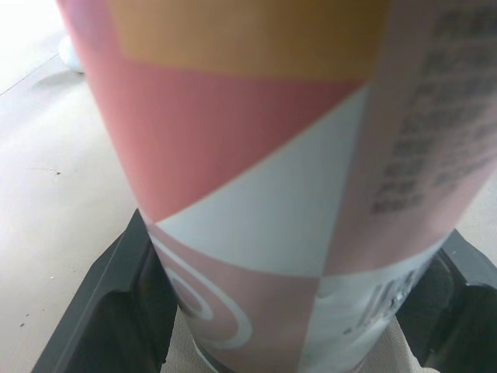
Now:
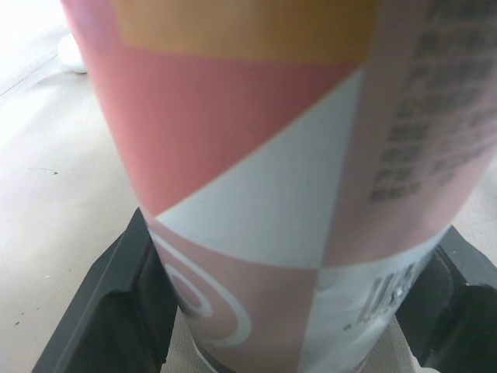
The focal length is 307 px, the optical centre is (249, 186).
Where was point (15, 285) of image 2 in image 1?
[20, 286]
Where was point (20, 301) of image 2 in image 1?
[25, 302]
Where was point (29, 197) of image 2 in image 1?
[31, 197]
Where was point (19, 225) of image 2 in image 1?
[22, 226]
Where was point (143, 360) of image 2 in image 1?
on the gripper
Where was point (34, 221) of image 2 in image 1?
[37, 221]
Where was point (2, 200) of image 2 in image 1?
[4, 200]
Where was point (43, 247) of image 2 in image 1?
[46, 248]
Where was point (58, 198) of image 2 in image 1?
[61, 198]
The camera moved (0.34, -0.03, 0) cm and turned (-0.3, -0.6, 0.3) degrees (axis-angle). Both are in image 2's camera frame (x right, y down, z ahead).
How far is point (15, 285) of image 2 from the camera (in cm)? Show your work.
Same point in image 1: (20, 286)
Lens distortion: small
Corrected for the turn = (20, 286) rotated by (0.3, 0.6, -0.3) degrees = (26, 285)
Shift in x = 26 - 15 = 11 px
Pixels from centre = 26 - 249 = -223 px
Depth = (focal length × move right - pixels from centre × move ahead) / shift = (307 × 0.34 - (-223) × 0) / 11 = (104.38 - 0) / 11 = 104.38 / 11 = 9.5 cm
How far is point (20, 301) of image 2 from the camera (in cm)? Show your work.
Same point in image 1: (25, 302)
Lens distortion: small
Corrected for the turn = (25, 302) rotated by (0.3, 0.6, -0.3) degrees = (31, 300)
Shift in x = 31 - 20 = 11 px
Pixels from centre = 31 - 249 = -218 px
Depth = (focal length × move right - pixels from centre × move ahead) / shift = (307 × 0.34 - (-218) × 0) / 11 = (104.38 - 0) / 11 = 104.38 / 11 = 9.5 cm
